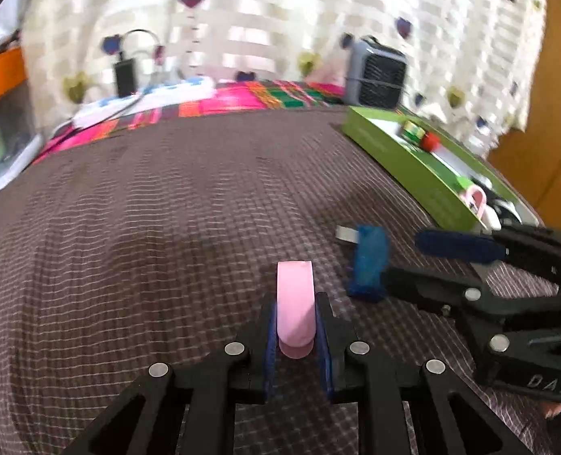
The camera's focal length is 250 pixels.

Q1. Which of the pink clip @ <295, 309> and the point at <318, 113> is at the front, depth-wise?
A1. The pink clip @ <295, 309>.

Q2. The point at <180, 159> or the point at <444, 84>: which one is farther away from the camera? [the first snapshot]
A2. The point at <444, 84>.

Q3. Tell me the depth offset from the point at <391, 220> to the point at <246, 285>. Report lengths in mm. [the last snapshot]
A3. About -52 millimeters.

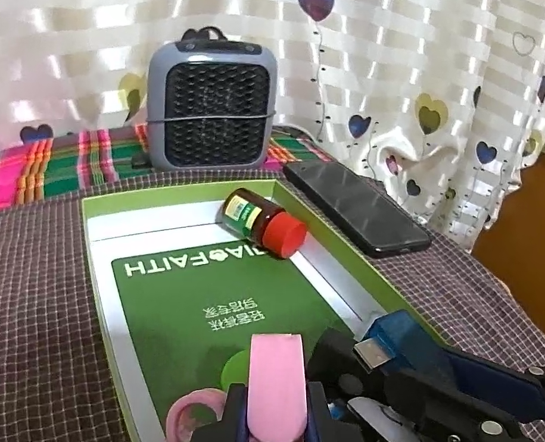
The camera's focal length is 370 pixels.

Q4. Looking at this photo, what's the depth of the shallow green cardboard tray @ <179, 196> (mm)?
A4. About 249 millimeters.

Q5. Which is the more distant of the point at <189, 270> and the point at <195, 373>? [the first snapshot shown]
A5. The point at <189, 270>.

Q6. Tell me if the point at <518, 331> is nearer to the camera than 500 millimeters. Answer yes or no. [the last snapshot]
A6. Yes.

